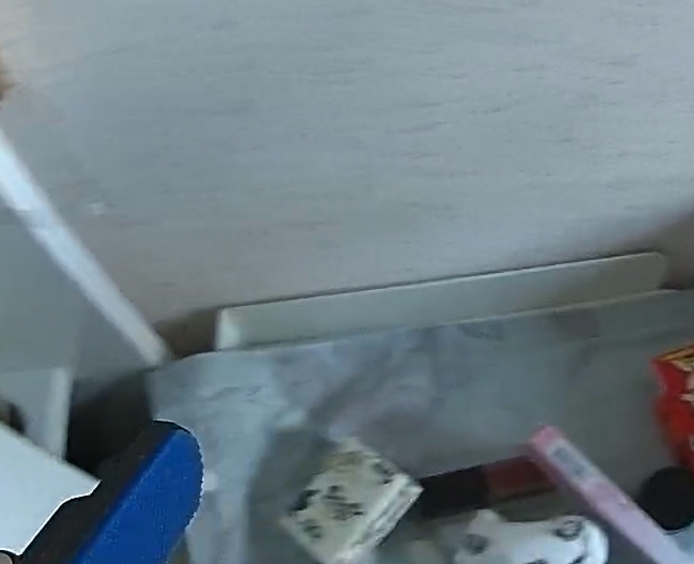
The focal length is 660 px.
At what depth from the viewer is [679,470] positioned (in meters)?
0.308

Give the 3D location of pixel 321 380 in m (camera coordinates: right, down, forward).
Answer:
(-0.015, 0.056, 0.379)

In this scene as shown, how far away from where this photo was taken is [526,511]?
0.329m

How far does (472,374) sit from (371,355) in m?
0.060

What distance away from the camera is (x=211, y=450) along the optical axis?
1.134 feet

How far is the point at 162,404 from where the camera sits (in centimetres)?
35.4

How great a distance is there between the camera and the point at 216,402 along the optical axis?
361 mm

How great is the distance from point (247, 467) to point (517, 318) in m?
0.179

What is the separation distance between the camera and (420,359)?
1.247ft

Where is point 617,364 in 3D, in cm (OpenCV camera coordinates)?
(15.6, 4.9, 35.9)

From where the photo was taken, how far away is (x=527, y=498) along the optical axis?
332 millimetres

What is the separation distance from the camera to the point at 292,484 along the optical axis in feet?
1.157

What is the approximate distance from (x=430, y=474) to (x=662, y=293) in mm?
180

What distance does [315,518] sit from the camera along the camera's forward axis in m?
0.334

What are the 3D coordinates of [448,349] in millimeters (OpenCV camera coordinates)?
(59, 39, 380)
